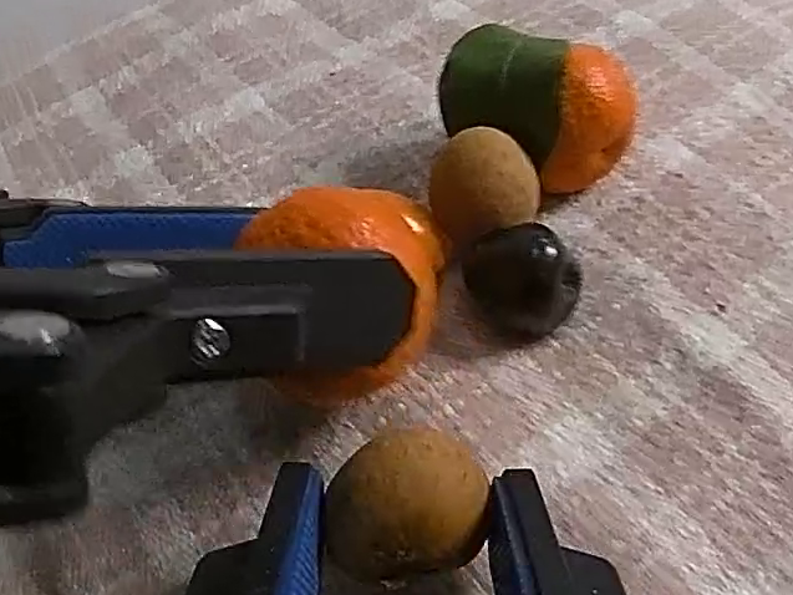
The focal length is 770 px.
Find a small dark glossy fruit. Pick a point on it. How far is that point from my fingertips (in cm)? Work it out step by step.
Where the fingertips would meet: pixel (403, 508), depth ≈ 12.9 cm
Small dark glossy fruit: pixel (519, 276), depth ≈ 15.8 cm
Ahead = object depth − fingertip depth = 15.8 − 12.9 = 2.9 cm
Right of the fingertips ≈ 2.4 cm
Down from the fingertips ≈ -4.1 cm
Total distance = √(ahead² + right² + down²) = √(2.9² + 2.4² + (-4.1)²) = 5.6 cm
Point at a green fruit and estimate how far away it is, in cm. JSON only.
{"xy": [499, 80], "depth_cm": 17.3}
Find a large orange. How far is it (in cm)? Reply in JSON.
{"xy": [326, 214], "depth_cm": 14.1}
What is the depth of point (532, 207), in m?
0.17
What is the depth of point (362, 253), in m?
0.12
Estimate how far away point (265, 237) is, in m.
0.14
